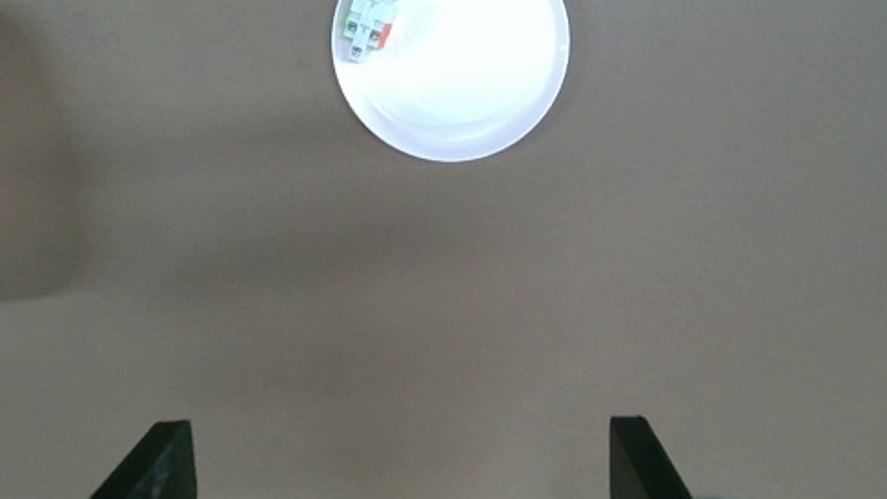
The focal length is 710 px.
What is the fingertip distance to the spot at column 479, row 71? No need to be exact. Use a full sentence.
The spot at column 479, row 71 lies roughly 17 inches from the fingertips.
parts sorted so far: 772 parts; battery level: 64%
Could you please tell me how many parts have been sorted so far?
772 parts
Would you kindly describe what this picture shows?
A brightly lit, pale round plate with a few small connector-like parts on it rests on a plain greyish-brown surface, with two dark gripper fingertips at the bottom edge.
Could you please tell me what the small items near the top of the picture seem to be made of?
Mostly plastic, it seems
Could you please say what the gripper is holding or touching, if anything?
The gripper doesn't appear to be holding or touching anything.
